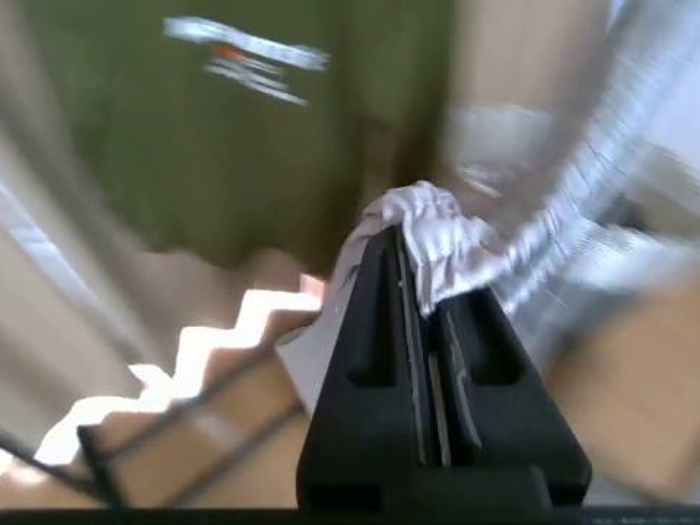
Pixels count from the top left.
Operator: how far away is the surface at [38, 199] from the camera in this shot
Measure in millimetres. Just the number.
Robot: 633
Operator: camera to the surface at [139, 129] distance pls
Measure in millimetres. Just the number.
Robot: 617
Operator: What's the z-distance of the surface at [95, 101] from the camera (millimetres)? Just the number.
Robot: 586
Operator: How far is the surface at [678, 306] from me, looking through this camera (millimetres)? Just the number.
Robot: 1174
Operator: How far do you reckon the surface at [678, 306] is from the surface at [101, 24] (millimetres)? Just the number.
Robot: 1331
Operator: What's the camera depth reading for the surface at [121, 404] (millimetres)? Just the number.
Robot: 1067
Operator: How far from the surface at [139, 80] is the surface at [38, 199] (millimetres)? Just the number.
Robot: 216
